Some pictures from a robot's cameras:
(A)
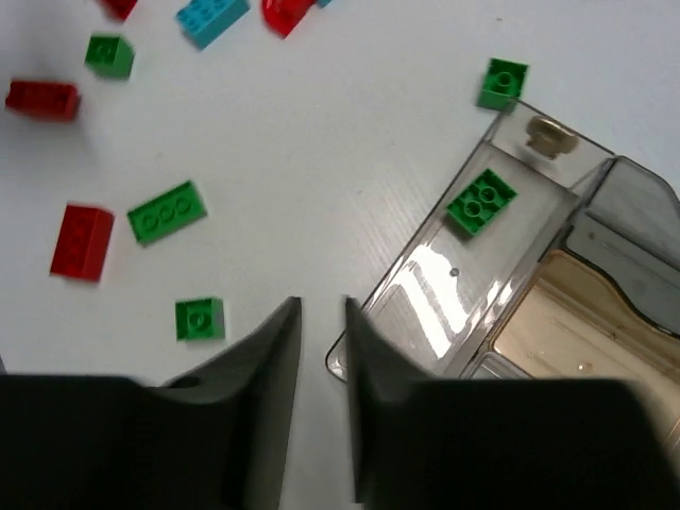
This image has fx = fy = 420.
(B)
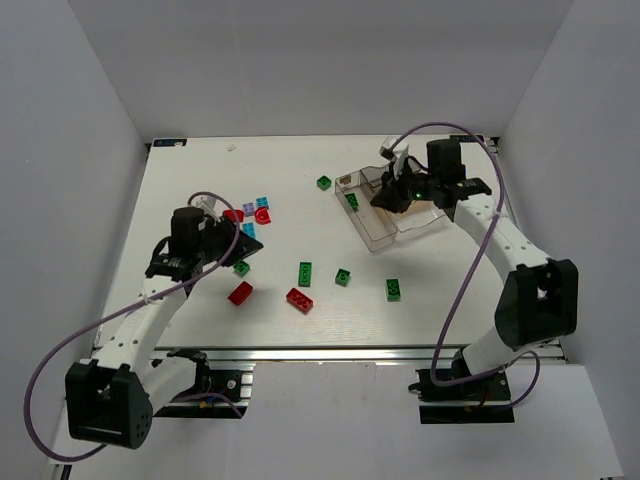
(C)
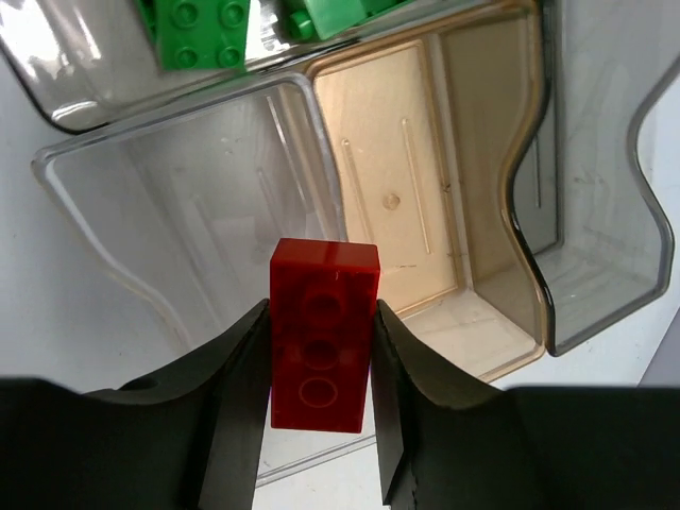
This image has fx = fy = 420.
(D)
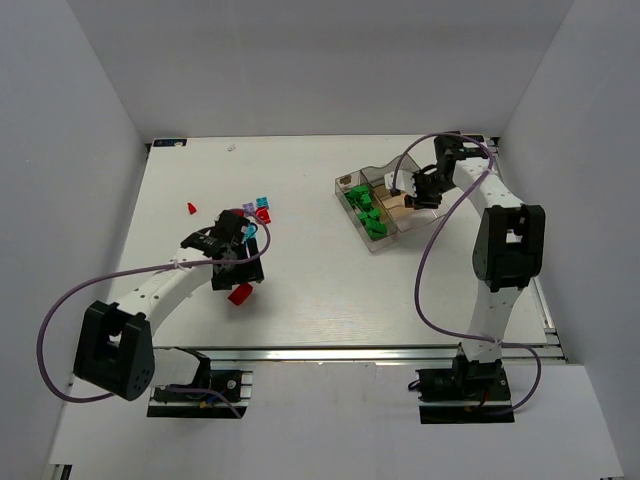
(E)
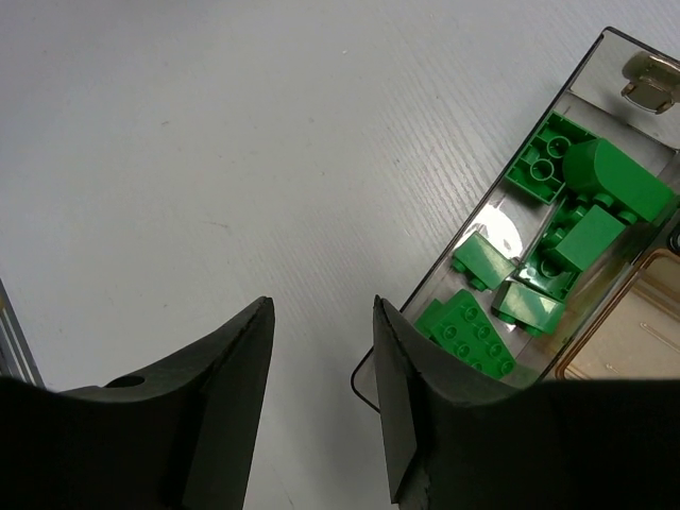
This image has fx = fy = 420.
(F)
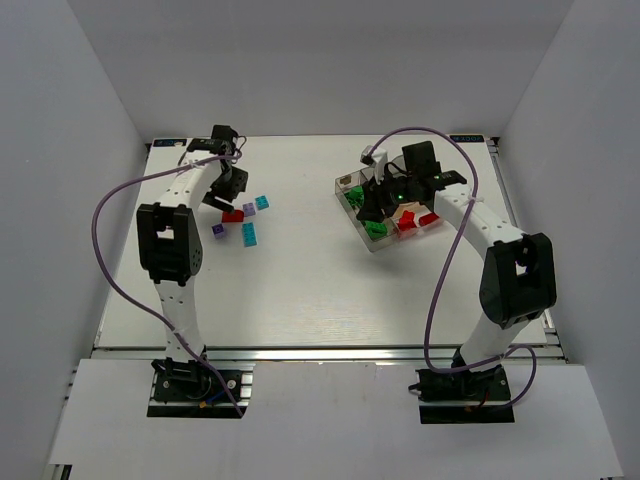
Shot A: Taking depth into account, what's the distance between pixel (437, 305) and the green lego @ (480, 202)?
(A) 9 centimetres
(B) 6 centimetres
A
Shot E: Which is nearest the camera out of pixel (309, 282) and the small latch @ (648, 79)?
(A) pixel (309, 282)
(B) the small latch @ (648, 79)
B
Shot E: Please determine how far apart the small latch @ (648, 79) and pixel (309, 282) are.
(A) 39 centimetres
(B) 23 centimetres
B
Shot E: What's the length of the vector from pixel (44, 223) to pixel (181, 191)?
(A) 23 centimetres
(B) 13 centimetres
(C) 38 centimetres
B
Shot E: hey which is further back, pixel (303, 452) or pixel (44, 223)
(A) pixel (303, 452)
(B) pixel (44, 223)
B
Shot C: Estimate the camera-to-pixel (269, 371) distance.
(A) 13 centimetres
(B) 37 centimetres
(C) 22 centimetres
A
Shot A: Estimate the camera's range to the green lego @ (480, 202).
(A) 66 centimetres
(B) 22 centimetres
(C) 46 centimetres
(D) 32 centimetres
D
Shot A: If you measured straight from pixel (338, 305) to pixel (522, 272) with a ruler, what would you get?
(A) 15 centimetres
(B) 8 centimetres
A
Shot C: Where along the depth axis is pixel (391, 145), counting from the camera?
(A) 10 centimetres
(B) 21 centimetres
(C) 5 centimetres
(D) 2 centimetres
B
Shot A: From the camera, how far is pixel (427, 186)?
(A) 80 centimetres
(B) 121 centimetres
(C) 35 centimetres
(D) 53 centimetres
C
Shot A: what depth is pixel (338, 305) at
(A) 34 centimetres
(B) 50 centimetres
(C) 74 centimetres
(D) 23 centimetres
A
